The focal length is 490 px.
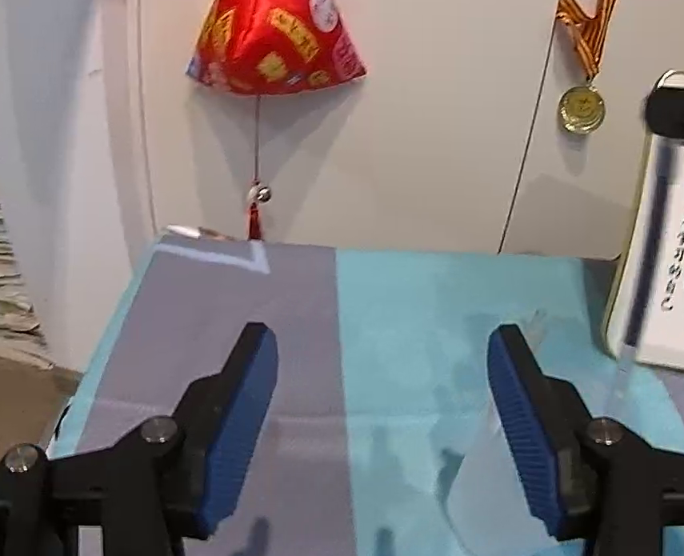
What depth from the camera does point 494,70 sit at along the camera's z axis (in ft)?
1.780

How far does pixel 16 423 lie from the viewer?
31.40 inches

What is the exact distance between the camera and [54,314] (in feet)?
2.454

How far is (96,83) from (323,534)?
533mm

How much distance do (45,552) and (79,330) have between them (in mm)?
823

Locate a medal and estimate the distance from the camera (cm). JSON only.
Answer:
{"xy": [582, 106], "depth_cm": 55.0}

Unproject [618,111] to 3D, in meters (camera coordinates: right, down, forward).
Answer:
(0.374, -0.219, 0.562)

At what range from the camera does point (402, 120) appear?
58.9 cm

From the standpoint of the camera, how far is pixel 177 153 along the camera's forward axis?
628 millimetres

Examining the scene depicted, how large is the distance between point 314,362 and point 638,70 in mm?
559

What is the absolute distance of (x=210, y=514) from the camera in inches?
2.81

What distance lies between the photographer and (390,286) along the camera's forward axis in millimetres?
418

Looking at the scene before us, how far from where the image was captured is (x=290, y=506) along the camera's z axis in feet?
0.839

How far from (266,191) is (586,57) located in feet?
1.375

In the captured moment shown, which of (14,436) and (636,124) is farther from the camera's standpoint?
(14,436)

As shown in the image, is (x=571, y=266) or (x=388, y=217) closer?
(x=571, y=266)

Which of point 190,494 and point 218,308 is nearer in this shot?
point 190,494

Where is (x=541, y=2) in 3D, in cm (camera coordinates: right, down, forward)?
(23.6, -32.6, 48.4)
